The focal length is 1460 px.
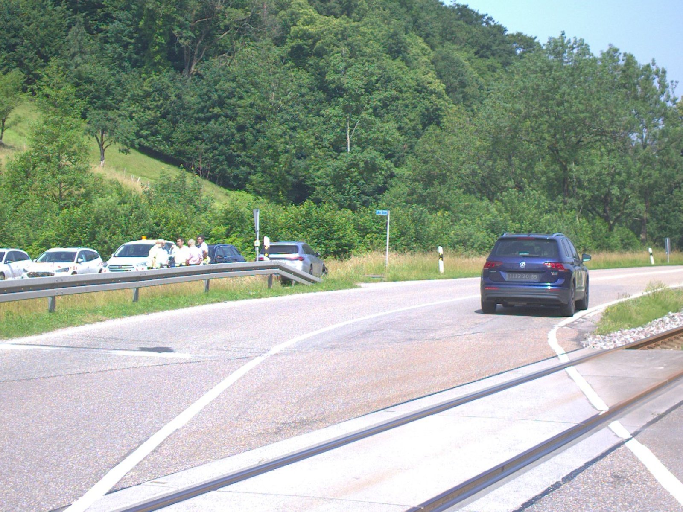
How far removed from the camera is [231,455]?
31.6 feet

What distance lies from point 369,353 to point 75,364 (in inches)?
151

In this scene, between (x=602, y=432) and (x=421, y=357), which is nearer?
(x=602, y=432)

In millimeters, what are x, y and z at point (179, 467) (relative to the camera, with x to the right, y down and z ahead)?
(-1017, 1317, 9136)

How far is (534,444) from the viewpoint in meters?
10.3

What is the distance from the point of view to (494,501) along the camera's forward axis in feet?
26.5

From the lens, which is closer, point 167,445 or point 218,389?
point 167,445

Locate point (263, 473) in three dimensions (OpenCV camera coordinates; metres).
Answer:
(-0.48, 1.33, 9.01)

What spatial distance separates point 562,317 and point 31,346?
12.3m

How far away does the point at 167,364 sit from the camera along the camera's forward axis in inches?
608

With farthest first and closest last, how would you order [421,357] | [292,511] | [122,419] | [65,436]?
1. [421,357]
2. [122,419]
3. [65,436]
4. [292,511]

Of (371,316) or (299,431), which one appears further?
(371,316)

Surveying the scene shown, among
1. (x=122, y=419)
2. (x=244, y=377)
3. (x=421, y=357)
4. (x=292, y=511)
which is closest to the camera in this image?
(x=292, y=511)

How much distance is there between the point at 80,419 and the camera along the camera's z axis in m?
11.0

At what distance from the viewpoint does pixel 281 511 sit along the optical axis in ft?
25.3

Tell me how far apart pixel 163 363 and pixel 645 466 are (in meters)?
7.07

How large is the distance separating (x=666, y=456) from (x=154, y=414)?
13.0 ft

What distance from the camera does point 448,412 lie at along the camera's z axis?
39.5ft

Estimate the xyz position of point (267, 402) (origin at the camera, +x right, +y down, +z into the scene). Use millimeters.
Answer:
(-626, 1244, 12458)

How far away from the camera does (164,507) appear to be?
8.01 m

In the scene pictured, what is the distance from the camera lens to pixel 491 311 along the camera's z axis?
90.3 ft

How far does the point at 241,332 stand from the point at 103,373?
6.25m

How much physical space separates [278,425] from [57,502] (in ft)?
11.1
